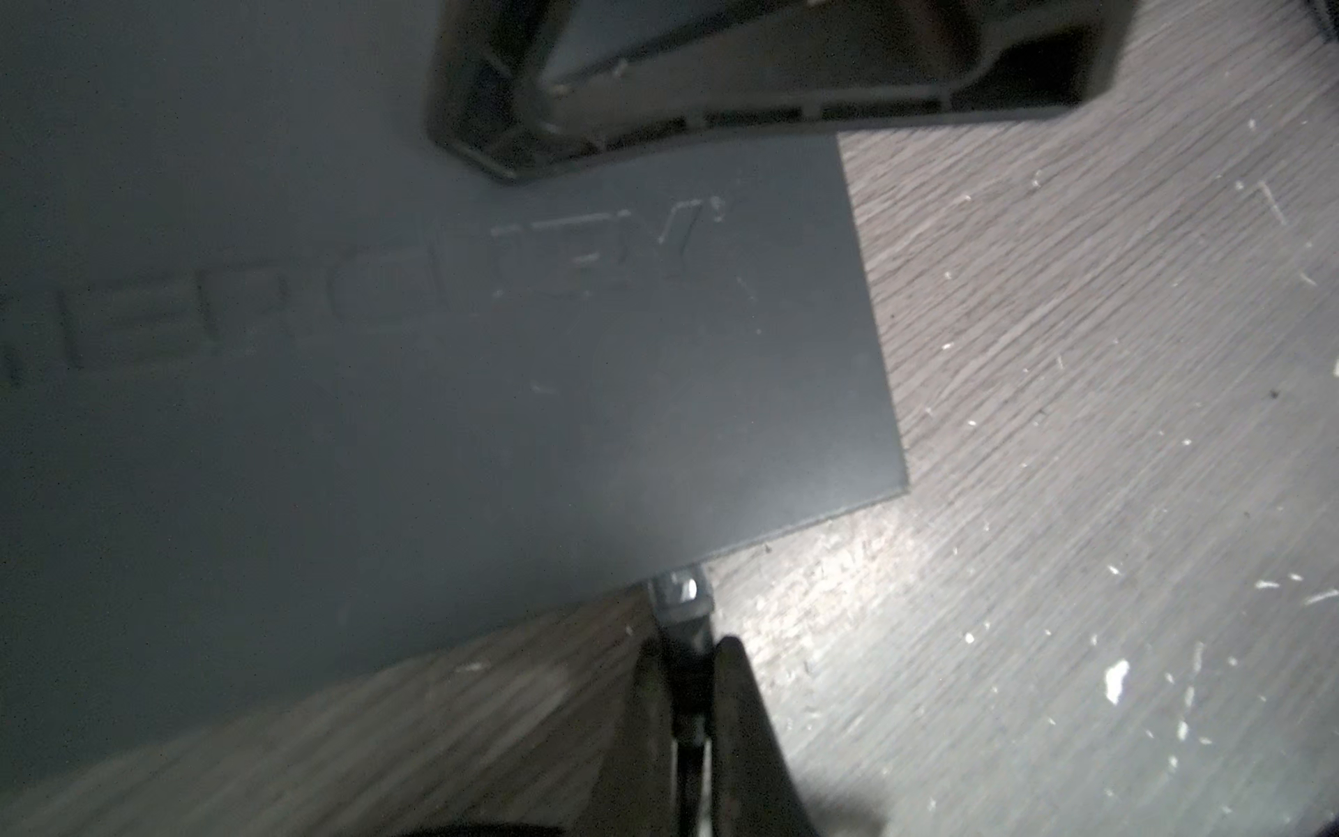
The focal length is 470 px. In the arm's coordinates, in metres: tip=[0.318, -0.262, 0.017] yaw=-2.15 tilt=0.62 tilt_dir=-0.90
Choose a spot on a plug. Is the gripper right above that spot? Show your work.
Plug: at (681, 590)
Going straight down, the gripper lands at: (681, 670)
Error right in the image ≈ -0.002 m
Error up in the image ≈ 0.016 m
Image right, in the arm's axes = (cos(yaw), sin(yaw)) = (cos(-2.15), sin(-2.15)) = (-0.547, -0.837)
Image up, in the arm's axes = (-sin(yaw), cos(yaw)) = (0.837, -0.547)
Move = error right × image right + error up × image up = -0.002 × (-0.547, -0.837) + 0.016 × (0.837, -0.547) = (0.014, -0.007) m
New position = tip + move = (0.318, -0.262) + (0.014, -0.007) = (0.332, -0.269) m
Distance to move = √(0.014² + (-0.007)²) = 0.016 m
Lined up (within 0.02 m)? 0.016 < 0.02, so yes
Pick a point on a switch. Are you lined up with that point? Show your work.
Switch: at (434, 363)
Going straight down, the gripper lands at: (681, 670)
Error right in the image ≈ -0.044 m
Error up in the image ≈ 0.053 m
Image right, in the arm's axes = (cos(yaw), sin(yaw)) = (cos(-2.15), sin(-2.15)) = (-0.547, -0.837)
Image up, in the arm's axes = (-sin(yaw), cos(yaw)) = (0.837, -0.547)
Move = error right × image right + error up × image up = -0.044 × (-0.547, -0.837) + 0.053 × (0.837, -0.547) = (0.068, 0.008) m
New position = tip + move = (0.318, -0.262) + (0.068, 0.008) = (0.386, -0.254) m
Distance to move = √(0.068² + 0.008²) = 0.068 m
Lined up (within 0.02 m)? 0.068 ≥ 0.02, so no
